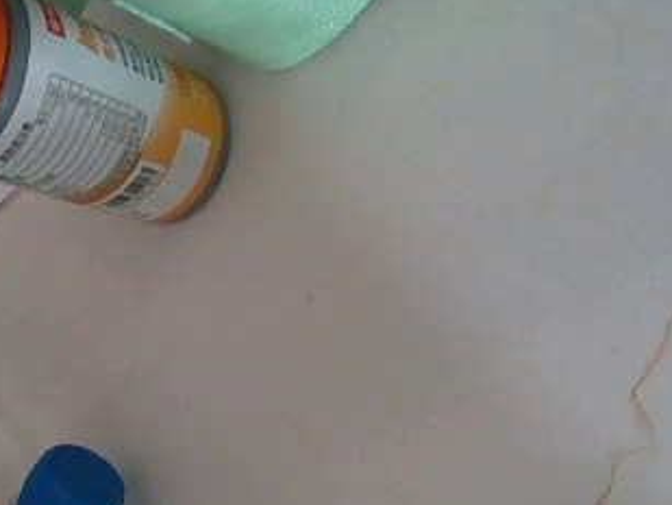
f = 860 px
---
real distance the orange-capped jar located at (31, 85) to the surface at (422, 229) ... 109mm.
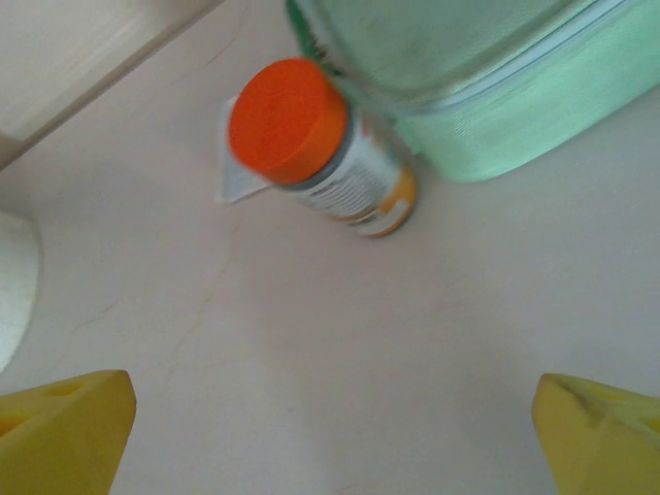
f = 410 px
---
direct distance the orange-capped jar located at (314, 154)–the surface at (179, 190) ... 243mm.
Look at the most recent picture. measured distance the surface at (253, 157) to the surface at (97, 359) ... 307mm.
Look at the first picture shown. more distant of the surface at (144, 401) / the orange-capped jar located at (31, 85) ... The surface at (144, 401).
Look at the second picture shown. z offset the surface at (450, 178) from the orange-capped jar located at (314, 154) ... 67mm.
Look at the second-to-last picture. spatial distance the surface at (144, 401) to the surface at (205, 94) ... 103mm.
